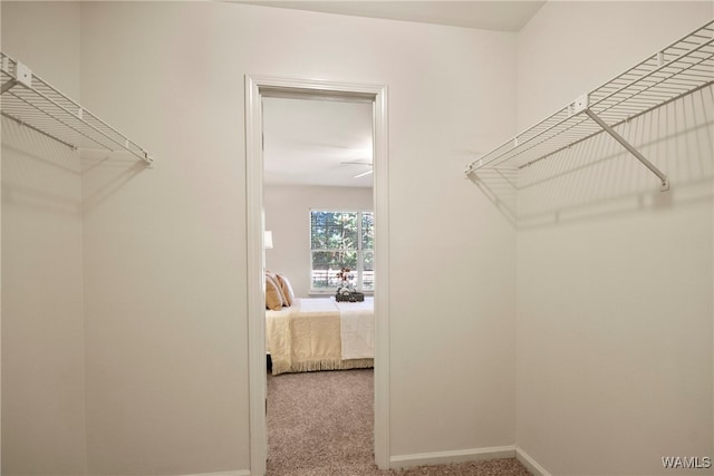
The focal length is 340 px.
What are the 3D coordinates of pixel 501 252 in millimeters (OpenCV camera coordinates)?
(836, 84, 1984)

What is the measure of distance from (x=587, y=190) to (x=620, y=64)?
498 mm

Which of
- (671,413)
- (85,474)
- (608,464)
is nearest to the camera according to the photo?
(671,413)

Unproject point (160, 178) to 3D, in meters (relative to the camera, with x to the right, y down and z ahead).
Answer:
(-0.98, -0.29, 1.71)

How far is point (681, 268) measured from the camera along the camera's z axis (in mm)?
1130

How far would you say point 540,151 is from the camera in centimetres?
178

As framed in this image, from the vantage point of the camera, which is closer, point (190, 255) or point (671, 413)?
point (671, 413)

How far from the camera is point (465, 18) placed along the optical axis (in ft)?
6.15

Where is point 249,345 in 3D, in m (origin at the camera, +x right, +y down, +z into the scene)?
(-0.56, 0.56, 1.78)

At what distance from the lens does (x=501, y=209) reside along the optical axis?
1984mm

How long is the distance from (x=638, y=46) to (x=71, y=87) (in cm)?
240

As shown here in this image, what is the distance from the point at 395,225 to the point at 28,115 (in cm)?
163

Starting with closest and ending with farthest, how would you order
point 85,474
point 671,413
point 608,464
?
point 671,413 < point 608,464 < point 85,474

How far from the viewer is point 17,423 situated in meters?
1.26

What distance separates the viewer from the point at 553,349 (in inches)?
67.1

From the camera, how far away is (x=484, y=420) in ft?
6.46

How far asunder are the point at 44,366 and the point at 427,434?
6.05ft

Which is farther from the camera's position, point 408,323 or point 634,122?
point 408,323

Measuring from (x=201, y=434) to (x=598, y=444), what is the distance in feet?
6.05

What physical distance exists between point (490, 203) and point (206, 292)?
1.62 meters

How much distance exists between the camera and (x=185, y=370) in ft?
5.72

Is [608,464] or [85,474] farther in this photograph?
[85,474]

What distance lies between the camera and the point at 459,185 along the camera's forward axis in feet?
6.38
